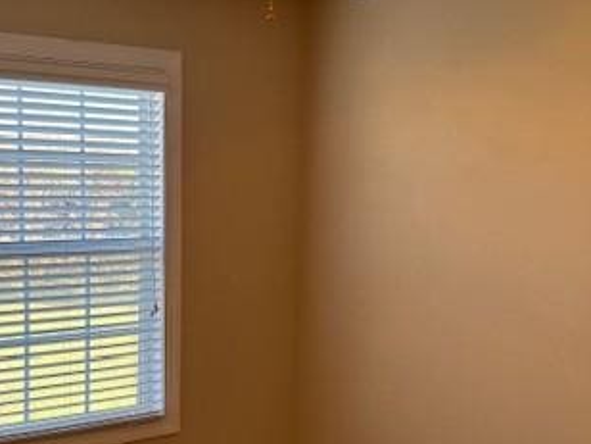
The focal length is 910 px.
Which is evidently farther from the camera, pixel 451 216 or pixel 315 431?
pixel 315 431

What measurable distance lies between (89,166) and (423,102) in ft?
4.19

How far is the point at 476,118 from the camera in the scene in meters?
3.27

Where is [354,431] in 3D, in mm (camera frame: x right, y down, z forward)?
(248, 886, 3791)

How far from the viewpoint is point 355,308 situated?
3.76 m

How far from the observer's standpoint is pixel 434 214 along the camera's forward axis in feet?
11.3

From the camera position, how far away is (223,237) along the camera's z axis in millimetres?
3748

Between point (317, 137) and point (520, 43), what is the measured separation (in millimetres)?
1066

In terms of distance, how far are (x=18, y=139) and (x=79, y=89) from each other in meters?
0.30

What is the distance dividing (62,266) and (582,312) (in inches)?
72.6

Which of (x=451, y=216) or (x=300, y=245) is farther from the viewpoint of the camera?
(x=300, y=245)

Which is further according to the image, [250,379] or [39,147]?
[250,379]

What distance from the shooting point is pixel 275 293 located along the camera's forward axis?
12.9 ft

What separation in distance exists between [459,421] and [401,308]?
50cm

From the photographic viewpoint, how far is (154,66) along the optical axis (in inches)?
137

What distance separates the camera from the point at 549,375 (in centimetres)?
305

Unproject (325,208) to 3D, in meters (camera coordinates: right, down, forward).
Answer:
(0.13, -0.06, 3.89)

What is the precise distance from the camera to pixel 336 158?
3.83 meters

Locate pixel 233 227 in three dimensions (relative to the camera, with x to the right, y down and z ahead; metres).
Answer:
(-0.26, 0.03, 3.78)

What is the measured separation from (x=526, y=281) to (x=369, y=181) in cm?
85

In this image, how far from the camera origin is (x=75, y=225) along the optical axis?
3.37m
